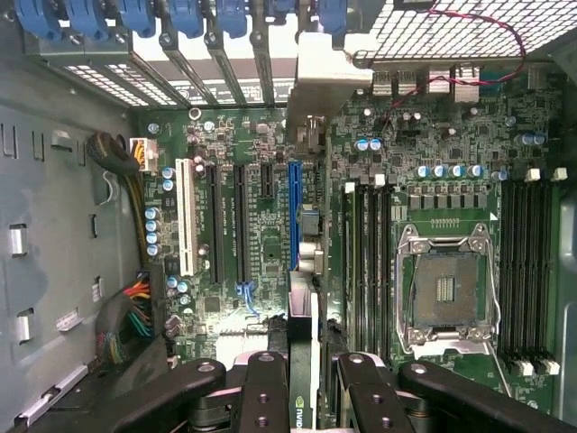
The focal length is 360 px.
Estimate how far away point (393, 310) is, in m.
0.278
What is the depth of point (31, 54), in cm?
15.9
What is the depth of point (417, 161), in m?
0.270
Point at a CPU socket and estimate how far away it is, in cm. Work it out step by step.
Position in the image: (445, 290)
Edge pixels: (443, 236), (448, 349)
Span in pixels = sqrt((448 - 443)**2 + (349 - 236)**2) = 113 px
Real span ~ 8.7 cm
Distance from the camera = focal length * real span / span in pixels = 360 * 8.7 / 113 = 27.7 cm
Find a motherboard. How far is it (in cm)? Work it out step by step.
Position in the image: (417, 191)
Edge pixels: (148, 250), (554, 242)
Span in pixels = sqrt((554 - 148)**2 + (250 - 242)**2) = 406 px
Real span ~ 31.1 cm
Distance from the camera = focal length * real span / span in pixels = 360 * 31.1 / 406 = 27.6 cm
